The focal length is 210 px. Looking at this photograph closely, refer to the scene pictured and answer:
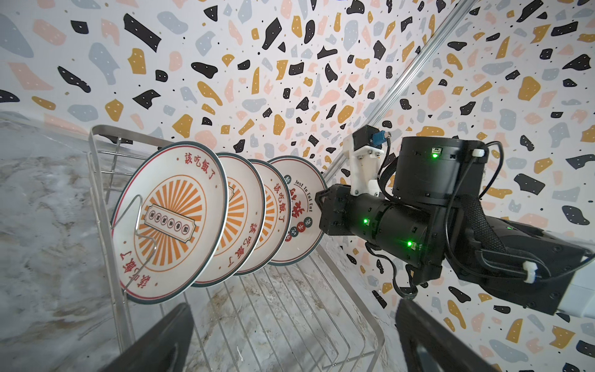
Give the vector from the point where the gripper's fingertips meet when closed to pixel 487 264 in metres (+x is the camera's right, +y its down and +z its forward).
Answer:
(0.164, 0.003, 0.082)

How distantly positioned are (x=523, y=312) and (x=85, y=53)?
1032 millimetres

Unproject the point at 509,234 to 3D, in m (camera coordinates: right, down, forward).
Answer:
(0.188, 0.031, 0.181)

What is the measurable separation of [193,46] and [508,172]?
83.3 cm

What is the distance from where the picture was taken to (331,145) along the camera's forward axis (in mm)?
800

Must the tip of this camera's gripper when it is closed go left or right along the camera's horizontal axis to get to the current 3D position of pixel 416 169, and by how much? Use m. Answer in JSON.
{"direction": "right", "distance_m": 0.118}

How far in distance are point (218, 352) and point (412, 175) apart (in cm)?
30.9

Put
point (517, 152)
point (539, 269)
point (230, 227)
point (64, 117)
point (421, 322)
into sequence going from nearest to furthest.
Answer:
point (421, 322)
point (539, 269)
point (230, 227)
point (64, 117)
point (517, 152)

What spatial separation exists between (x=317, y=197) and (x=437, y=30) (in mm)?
731

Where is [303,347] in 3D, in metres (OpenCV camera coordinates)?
(0.016, 0.242, 0.357)

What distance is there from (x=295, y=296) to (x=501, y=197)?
2.040ft

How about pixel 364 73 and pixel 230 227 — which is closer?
pixel 230 227

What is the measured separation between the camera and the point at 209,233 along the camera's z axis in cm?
22.6

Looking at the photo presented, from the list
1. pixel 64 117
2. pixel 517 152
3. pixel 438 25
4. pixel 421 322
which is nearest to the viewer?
pixel 421 322

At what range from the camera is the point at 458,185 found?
0.629 ft

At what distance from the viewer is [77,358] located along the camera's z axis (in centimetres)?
19.6

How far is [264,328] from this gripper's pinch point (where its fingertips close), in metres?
0.29

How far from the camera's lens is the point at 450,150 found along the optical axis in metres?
0.19

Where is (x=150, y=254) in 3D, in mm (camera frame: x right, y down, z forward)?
(-173, 65, 252)

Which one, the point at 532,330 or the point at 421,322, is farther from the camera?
the point at 532,330

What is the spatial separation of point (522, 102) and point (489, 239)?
66.0cm

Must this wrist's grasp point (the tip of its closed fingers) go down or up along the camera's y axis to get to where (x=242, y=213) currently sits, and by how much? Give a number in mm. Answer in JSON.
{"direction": "up", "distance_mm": 28}

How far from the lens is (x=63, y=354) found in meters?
0.19

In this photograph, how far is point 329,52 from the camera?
0.55m

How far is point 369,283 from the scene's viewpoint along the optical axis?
2.386 feet

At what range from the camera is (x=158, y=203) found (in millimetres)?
272

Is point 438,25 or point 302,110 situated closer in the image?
point 302,110
